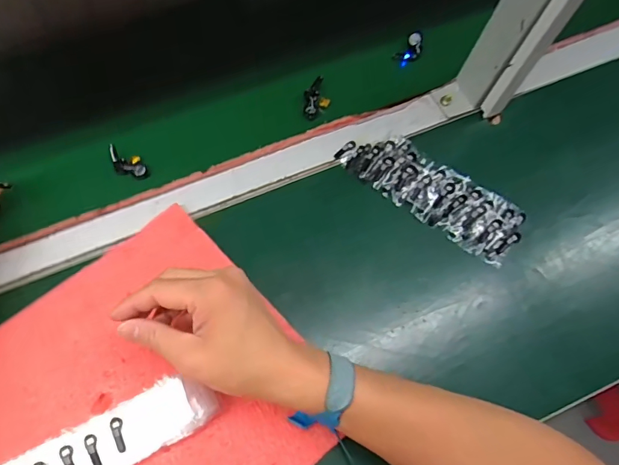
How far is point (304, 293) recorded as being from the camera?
0.429 meters

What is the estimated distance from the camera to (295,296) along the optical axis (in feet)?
1.400

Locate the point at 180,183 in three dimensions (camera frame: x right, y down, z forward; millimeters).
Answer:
(-135, -50, 459)

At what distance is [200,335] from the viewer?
303 mm

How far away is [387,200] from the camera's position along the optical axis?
1.581ft

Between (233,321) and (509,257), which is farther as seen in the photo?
(509,257)

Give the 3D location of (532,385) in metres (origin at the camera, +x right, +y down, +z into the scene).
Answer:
(0.196, 0.139, 0.422)

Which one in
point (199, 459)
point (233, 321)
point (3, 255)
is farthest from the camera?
point (3, 255)

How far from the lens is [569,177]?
696 mm

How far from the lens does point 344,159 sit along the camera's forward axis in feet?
1.621

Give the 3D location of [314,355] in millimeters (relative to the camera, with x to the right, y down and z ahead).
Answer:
(3, 93, 333)

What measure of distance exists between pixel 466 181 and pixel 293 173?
0.557 ft

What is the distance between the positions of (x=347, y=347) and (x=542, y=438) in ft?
0.510

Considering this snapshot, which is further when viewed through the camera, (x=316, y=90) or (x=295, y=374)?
(x=316, y=90)

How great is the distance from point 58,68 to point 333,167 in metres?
0.359

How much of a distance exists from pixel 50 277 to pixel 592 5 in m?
0.787

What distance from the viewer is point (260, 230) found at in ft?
1.472

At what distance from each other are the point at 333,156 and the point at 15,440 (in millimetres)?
402

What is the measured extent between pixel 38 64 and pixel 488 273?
0.554 metres

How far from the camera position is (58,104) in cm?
54.7

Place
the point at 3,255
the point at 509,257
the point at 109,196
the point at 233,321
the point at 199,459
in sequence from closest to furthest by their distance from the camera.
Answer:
the point at 233,321 < the point at 199,459 < the point at 3,255 < the point at 509,257 < the point at 109,196

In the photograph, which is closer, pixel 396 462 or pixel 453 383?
pixel 396 462

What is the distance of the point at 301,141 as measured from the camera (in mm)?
501
